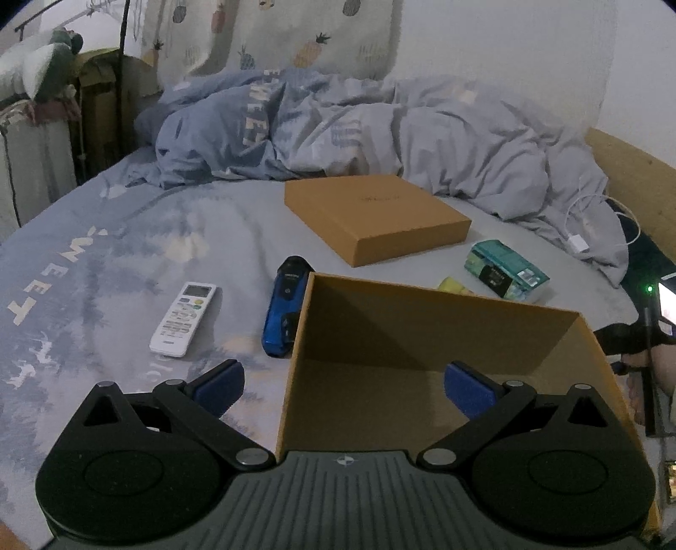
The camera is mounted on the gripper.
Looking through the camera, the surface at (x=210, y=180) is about 27.1in away.
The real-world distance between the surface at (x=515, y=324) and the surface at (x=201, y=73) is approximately 55.7in.
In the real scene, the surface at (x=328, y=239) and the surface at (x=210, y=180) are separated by 15.5in, point to point.
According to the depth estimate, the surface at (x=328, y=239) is 20.6in from the camera.
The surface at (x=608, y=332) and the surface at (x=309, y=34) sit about 52.3in from each other.
